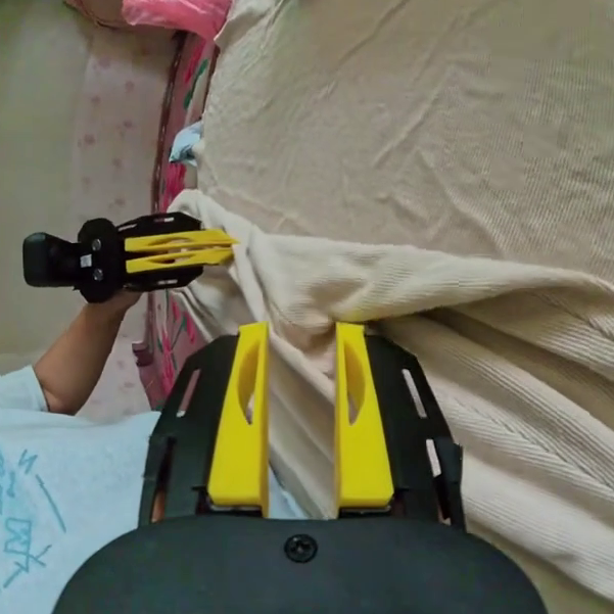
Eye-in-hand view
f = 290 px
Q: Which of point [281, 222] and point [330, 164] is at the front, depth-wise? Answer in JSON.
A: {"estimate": "point [330, 164]"}
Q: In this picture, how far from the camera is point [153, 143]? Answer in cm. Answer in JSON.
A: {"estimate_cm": 213.1}
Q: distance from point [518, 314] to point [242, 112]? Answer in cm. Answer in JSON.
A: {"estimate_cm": 51.3}
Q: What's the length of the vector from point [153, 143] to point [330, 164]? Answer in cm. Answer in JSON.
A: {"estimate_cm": 266.8}
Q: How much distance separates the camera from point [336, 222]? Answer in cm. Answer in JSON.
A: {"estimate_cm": 28.1}
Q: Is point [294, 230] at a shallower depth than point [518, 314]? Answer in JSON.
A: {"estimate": false}
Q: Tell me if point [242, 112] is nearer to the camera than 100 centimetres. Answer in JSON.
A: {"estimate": true}
